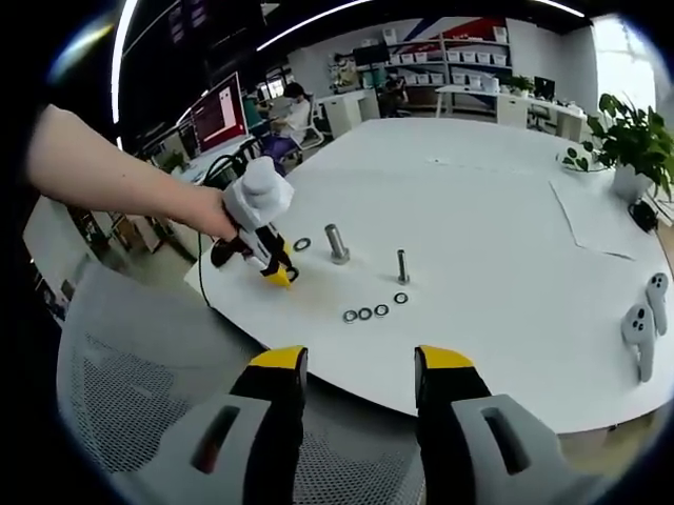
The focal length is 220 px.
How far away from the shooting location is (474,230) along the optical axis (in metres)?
0.352

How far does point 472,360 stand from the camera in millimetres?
210

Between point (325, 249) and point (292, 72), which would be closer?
point (325, 249)

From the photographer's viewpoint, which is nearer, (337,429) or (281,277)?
(337,429)

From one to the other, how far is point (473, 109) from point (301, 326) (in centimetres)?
546.5

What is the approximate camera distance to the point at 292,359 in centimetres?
9.3

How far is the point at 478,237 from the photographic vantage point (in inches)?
13.37

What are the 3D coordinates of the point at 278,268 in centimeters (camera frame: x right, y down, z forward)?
(-11.3, 2.6, 32.9)

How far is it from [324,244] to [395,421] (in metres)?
0.318

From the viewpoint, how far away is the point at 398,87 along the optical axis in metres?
3.796

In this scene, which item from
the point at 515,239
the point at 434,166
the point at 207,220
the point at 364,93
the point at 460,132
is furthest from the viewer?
the point at 364,93

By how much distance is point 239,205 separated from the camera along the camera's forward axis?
23.1cm

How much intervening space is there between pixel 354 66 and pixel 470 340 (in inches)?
197.60

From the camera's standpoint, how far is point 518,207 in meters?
0.365

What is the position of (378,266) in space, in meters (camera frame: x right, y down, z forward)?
(0.041, 0.024, 0.348)

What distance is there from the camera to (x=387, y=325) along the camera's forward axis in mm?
274

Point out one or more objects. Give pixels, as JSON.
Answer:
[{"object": "grey mesh chair", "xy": [137, 368]}]

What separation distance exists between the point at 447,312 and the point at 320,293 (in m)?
0.187
